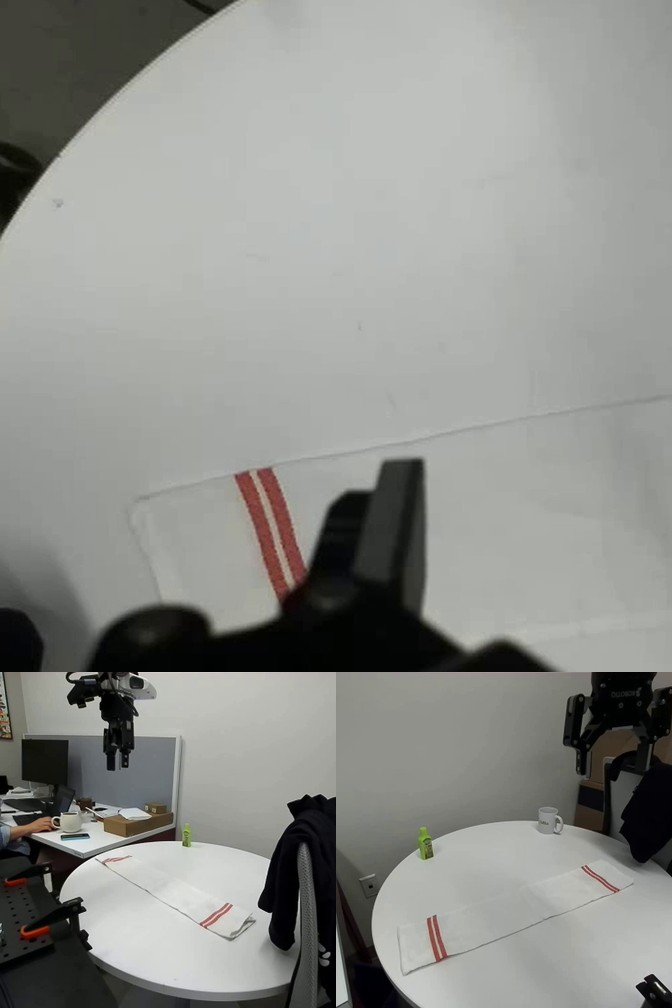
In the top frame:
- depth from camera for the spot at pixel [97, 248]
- Approximately 0.596 m
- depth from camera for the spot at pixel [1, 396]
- Approximately 0.635 m
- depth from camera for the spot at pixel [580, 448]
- Approximately 0.554 m
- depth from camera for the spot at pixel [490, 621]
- Approximately 0.595 m
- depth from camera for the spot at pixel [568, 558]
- Approximately 0.573 m
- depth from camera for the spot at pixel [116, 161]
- Approximately 0.581 m
